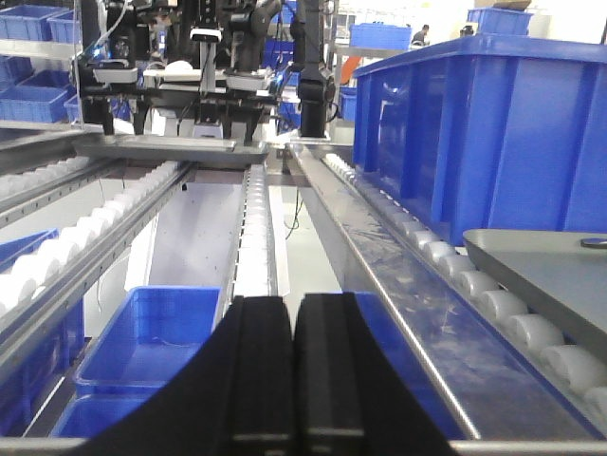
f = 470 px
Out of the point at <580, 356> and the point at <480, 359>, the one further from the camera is the point at <580, 356>.
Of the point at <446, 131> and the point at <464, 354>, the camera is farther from the point at <446, 131>.
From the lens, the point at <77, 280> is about fourteen inches away.
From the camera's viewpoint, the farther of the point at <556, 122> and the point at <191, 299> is the point at <191, 299>.
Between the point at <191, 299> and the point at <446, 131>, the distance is forty inches.
